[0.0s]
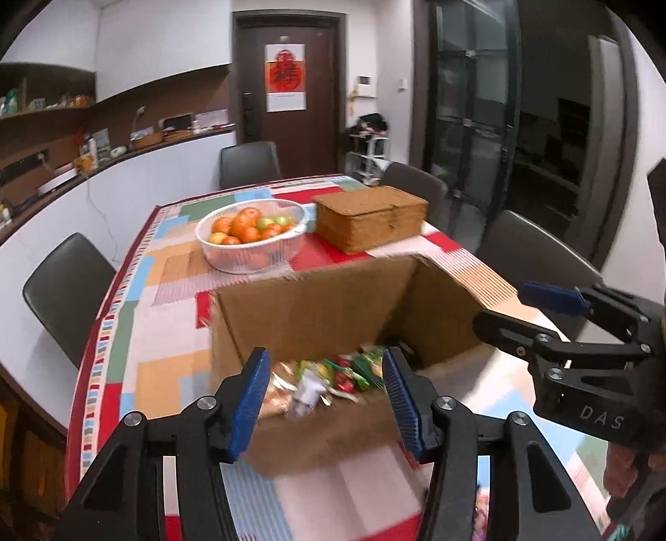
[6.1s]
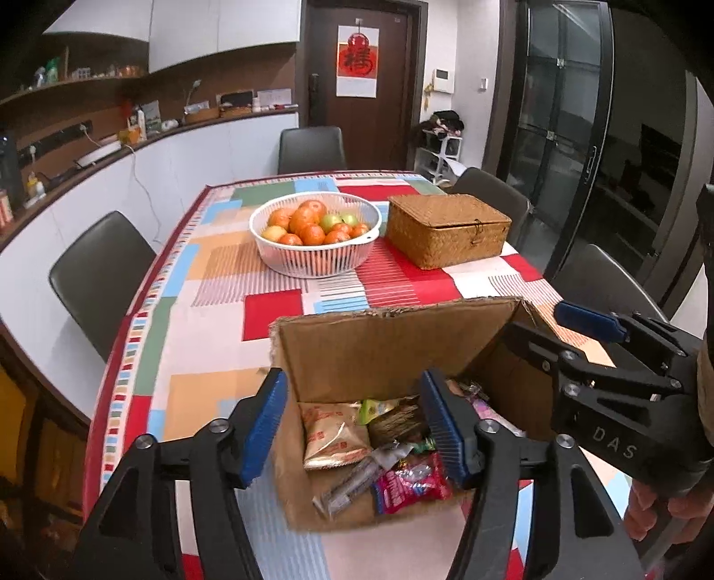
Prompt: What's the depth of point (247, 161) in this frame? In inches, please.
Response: Seen from the camera, point (247, 161) lies at a depth of 61.5 inches.

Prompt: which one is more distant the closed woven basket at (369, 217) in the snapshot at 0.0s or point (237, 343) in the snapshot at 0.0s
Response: Checking the closed woven basket at (369, 217) in the snapshot at 0.0s against point (237, 343) in the snapshot at 0.0s, the farther from the camera turns out to be the closed woven basket at (369, 217) in the snapshot at 0.0s.

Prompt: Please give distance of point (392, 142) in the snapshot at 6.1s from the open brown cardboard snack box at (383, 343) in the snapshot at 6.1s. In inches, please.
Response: The distance separating point (392, 142) in the snapshot at 6.1s and the open brown cardboard snack box at (383, 343) in the snapshot at 6.1s is roughly 95.0 inches.

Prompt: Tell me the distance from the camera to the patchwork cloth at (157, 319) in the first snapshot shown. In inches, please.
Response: From the lens, the patchwork cloth at (157, 319) in the first snapshot shown is about 15.6 inches away.

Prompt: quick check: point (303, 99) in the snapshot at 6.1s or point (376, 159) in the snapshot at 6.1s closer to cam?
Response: Between point (303, 99) in the snapshot at 6.1s and point (376, 159) in the snapshot at 6.1s, the one that comes first in depth is point (303, 99) in the snapshot at 6.1s.

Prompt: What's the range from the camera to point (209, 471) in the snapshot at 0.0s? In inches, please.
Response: The range from the camera to point (209, 471) in the snapshot at 0.0s is 1.8 inches.

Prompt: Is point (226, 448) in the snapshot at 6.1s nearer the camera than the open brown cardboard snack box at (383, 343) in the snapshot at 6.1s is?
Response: yes

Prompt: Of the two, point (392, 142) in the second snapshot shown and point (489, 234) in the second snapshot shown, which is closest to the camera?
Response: Between point (392, 142) in the second snapshot shown and point (489, 234) in the second snapshot shown, the lens is nearest to point (489, 234) in the second snapshot shown.

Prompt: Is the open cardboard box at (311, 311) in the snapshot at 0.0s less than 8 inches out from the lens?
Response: no

